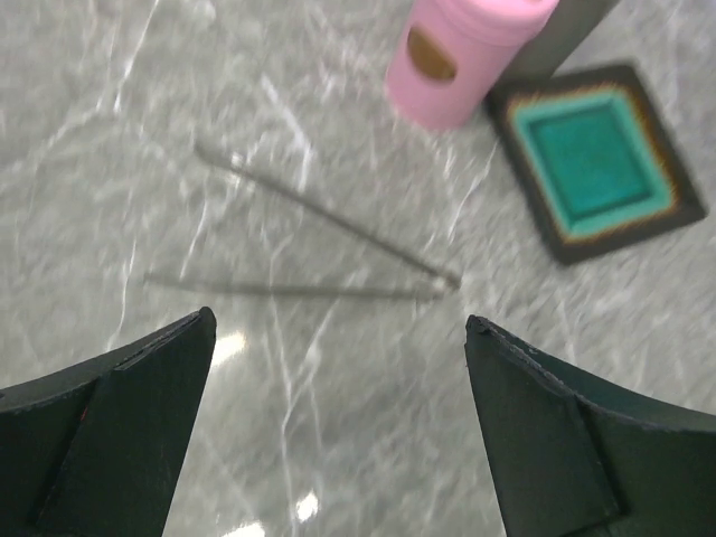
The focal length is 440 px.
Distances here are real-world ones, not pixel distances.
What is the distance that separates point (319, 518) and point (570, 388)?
33.5 cm

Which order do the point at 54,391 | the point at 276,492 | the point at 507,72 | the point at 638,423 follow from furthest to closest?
1. the point at 507,72
2. the point at 276,492
3. the point at 54,391
4. the point at 638,423

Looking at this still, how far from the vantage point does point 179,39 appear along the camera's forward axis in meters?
0.438

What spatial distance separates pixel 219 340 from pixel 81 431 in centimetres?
30.6

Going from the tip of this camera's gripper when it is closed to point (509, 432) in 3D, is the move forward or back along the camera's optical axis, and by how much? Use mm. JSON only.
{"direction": "back", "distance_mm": 43}

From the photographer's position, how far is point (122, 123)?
0.405m

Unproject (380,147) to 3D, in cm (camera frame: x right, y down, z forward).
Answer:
(2.5, -12.8, 45.2)

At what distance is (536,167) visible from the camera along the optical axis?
0.465 m

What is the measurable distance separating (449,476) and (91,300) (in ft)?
1.125

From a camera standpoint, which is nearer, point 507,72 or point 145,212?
point 145,212

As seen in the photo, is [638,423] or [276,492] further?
[276,492]

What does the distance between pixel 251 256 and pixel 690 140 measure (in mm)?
552

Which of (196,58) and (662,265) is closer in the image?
(196,58)

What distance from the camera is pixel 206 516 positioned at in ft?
1.122

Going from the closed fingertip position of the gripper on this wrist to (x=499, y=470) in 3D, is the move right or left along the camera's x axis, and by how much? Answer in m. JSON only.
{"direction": "right", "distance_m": 0.044}

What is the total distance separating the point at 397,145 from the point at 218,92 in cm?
18.7

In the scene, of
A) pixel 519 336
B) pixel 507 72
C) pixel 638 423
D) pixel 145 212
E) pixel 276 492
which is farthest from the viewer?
pixel 507 72

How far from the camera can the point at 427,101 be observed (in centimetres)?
42.8

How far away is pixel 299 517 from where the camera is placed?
0.354 metres

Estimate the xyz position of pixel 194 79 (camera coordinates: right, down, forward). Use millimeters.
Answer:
(-161, -189, 430)

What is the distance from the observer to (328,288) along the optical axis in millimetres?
405

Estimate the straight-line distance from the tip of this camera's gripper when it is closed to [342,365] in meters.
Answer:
0.250

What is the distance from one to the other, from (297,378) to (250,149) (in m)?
0.222

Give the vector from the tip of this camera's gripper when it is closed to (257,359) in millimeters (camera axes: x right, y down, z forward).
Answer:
(-79, 59, 229)

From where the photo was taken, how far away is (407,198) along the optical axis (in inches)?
17.45

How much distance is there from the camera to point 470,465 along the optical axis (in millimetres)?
391

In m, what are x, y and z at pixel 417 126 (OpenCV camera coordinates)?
(0.065, -0.154, 0.467)
